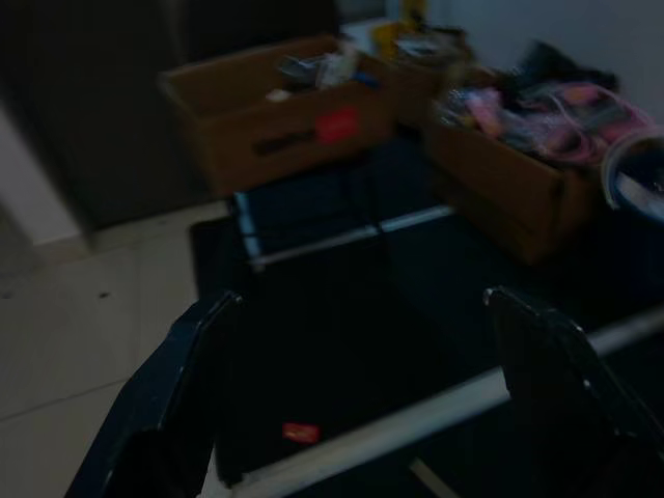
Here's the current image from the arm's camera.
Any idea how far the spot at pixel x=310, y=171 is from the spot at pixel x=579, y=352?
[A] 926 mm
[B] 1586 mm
A

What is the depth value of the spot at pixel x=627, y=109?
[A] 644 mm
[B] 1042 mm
B

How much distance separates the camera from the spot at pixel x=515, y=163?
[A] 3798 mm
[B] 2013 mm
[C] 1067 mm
C

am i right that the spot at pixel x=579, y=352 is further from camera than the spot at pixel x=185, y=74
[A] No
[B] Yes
A

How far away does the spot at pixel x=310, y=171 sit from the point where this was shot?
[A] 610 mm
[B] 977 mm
B

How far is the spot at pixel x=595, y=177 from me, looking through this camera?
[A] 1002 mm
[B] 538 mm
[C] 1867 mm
A

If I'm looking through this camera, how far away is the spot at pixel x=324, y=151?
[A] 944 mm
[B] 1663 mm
A

